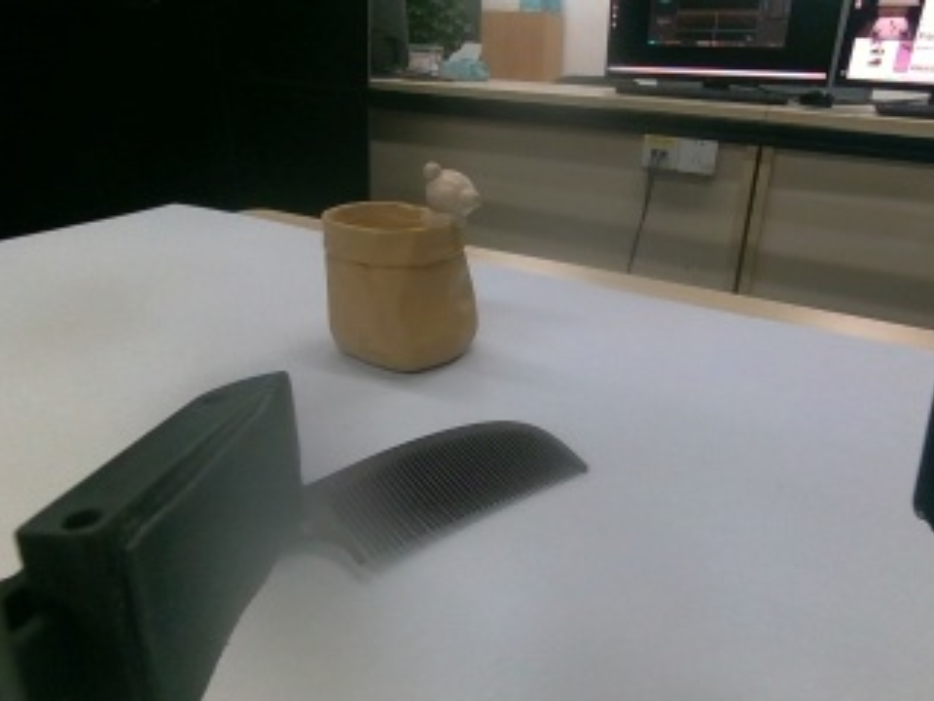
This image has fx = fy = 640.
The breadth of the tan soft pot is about 7.9 cm.
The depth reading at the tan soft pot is 32.0 cm.
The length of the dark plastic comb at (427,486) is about 10.4 cm.
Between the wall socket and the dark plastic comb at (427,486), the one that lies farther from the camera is the wall socket.
